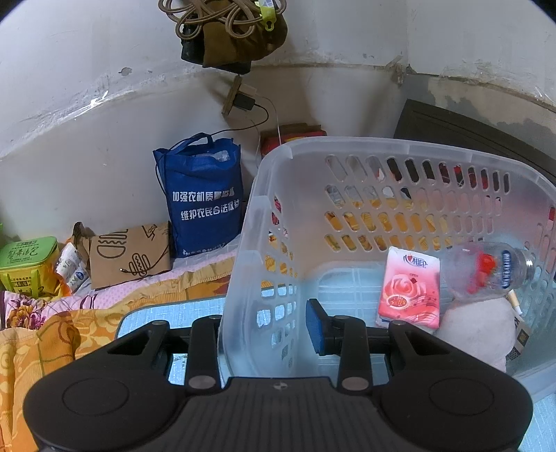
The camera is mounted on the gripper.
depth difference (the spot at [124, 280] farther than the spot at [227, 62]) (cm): 23.3
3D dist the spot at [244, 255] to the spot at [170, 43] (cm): 82.2
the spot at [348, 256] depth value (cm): 24.2
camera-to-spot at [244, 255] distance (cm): 11.7
